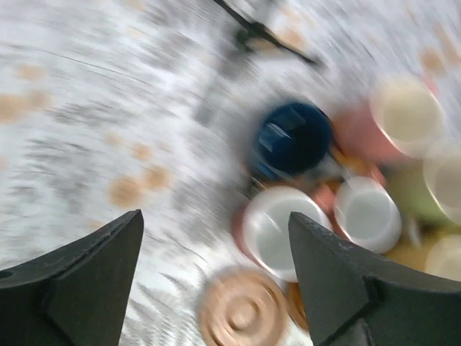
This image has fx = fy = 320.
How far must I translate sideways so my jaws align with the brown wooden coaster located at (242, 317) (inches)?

Right: 1.2 in

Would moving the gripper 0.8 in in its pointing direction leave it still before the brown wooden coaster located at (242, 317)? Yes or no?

Yes

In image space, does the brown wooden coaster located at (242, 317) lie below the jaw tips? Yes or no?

Yes

